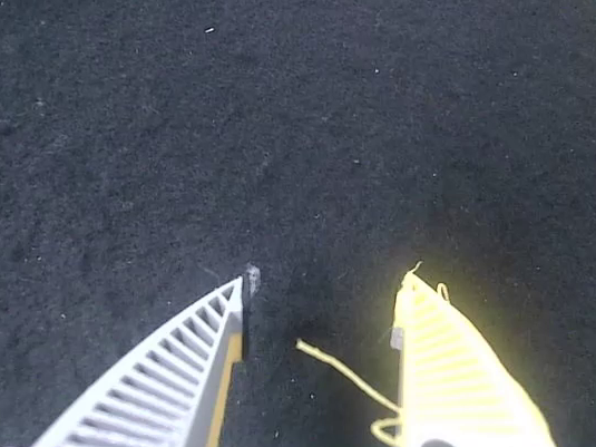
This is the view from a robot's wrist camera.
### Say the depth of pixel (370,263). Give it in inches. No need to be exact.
Its depth is about 7 in.

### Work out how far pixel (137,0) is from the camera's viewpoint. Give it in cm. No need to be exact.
It's roughly 22 cm from the lens.

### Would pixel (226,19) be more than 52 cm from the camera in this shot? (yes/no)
No

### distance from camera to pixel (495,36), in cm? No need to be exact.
I'd say 21 cm.

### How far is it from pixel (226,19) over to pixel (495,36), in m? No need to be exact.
About 0.11 m apart.

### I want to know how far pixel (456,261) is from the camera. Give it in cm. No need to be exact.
Its depth is about 16 cm.

